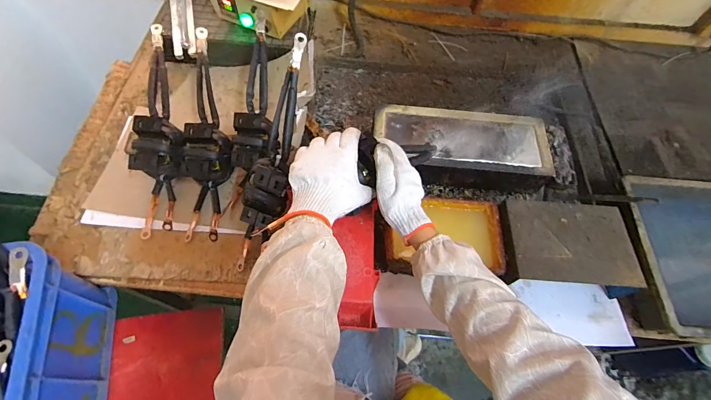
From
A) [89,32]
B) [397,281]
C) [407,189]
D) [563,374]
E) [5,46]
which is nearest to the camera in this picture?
[563,374]

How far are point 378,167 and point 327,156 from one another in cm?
7.2

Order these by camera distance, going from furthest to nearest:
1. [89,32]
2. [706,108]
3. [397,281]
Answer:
1. [89,32]
2. [706,108]
3. [397,281]

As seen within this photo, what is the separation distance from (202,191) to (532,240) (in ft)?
2.01

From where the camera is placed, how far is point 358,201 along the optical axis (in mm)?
454

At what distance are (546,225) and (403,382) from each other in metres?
0.36

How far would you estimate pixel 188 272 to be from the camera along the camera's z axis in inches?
24.19

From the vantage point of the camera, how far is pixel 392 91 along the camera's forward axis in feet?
2.67

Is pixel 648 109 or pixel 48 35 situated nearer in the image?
pixel 648 109

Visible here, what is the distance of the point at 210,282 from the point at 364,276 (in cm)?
29.9

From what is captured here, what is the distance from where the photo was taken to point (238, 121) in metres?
0.63

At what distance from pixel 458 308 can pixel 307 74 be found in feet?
1.84

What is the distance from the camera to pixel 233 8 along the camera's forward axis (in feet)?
2.56

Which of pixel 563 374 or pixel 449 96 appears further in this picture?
pixel 449 96

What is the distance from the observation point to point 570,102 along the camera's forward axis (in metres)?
0.81

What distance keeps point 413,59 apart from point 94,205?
79.0cm

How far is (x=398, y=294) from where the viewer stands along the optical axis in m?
0.59

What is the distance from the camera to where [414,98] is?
802 mm

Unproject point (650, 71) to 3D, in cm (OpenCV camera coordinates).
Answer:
(79.8, -34.9, 92.3)

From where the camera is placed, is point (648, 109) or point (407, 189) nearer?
point (407, 189)

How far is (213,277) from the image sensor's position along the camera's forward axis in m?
0.61

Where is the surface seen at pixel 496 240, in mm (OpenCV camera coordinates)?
(241, 69, 584)

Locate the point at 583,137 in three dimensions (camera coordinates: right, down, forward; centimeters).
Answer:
(52.5, -14.4, 78.6)
